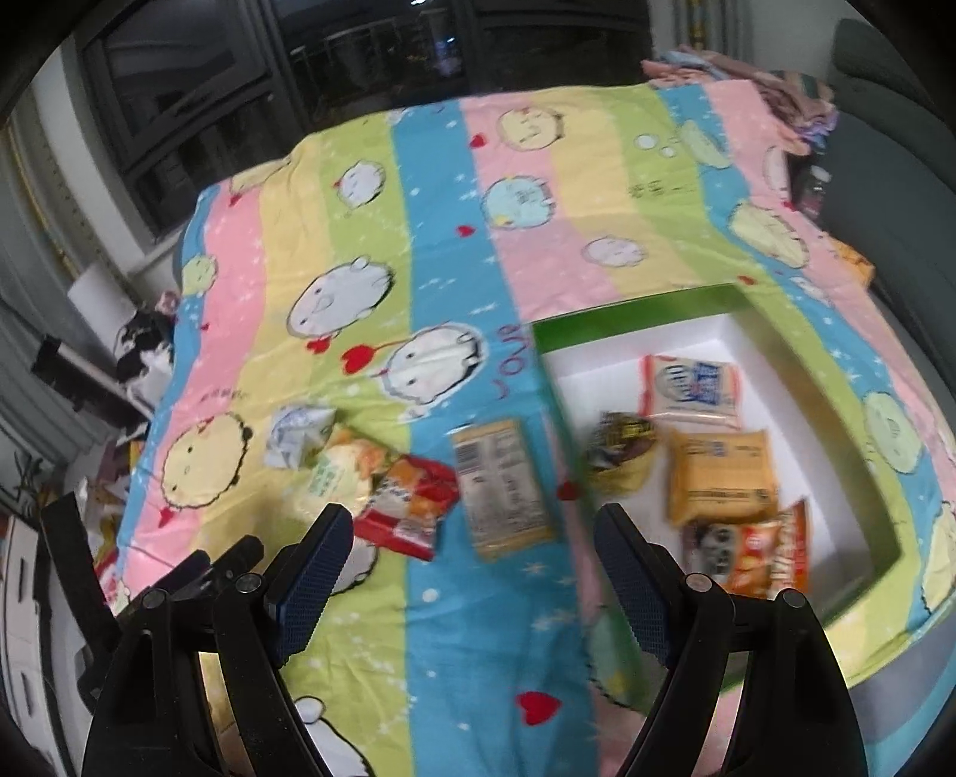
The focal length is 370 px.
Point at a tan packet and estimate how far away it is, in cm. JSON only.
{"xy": [502, 485], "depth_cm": 25.3}
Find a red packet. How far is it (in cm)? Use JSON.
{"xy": [413, 499], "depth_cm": 25.9}
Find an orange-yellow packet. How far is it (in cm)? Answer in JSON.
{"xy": [723, 474], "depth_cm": 20.4}
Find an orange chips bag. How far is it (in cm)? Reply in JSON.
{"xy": [746, 549], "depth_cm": 15.8}
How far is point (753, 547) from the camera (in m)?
0.156
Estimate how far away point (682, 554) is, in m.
0.204
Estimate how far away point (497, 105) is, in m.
0.447
